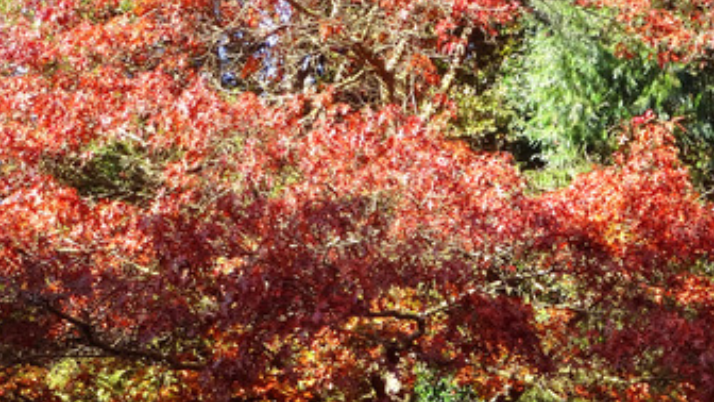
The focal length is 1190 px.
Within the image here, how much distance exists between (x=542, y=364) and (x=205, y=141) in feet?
7.70

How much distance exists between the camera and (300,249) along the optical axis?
604cm

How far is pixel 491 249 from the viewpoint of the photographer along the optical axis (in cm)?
659

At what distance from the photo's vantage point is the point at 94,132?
7722 millimetres

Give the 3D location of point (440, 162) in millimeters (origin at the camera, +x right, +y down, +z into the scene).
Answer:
(468, -211, 6604)

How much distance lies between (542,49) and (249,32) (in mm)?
3377

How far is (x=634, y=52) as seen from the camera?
1139 cm

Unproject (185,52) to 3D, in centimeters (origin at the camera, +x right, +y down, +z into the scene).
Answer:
(-134, -117, 962)

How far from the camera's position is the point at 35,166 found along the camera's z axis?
7.92m

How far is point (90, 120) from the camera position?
764 cm

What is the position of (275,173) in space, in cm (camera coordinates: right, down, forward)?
(-47, -16, 697)

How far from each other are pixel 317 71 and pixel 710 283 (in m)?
4.97

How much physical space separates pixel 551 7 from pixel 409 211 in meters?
5.81

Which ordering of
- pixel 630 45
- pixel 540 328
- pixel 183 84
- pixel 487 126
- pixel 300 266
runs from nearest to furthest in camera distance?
pixel 300 266 < pixel 540 328 < pixel 183 84 < pixel 630 45 < pixel 487 126

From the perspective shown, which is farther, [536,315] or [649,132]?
[649,132]

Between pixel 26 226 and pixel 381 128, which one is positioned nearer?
pixel 26 226

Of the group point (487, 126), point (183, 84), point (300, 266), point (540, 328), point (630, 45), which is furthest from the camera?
point (487, 126)

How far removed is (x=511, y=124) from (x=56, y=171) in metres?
6.56

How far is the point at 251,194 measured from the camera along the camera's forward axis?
6.49 metres

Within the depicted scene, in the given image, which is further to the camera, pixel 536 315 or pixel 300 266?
pixel 536 315

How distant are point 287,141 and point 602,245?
193 centimetres

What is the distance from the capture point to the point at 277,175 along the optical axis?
698cm

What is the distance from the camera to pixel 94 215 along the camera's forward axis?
665 cm
